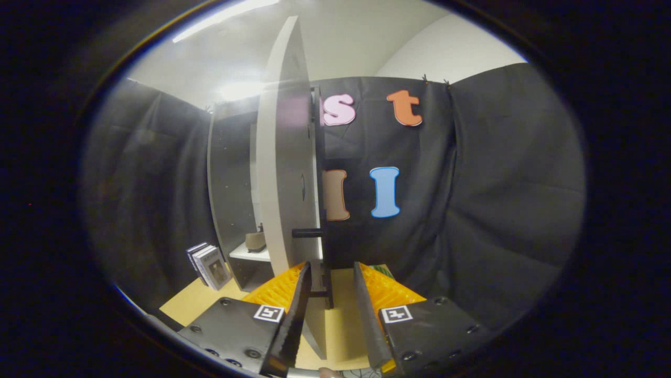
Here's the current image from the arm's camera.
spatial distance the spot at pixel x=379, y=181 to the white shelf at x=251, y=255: 74 centimeters
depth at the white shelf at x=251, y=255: 51 centimeters
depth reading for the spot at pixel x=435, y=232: 93 centimeters
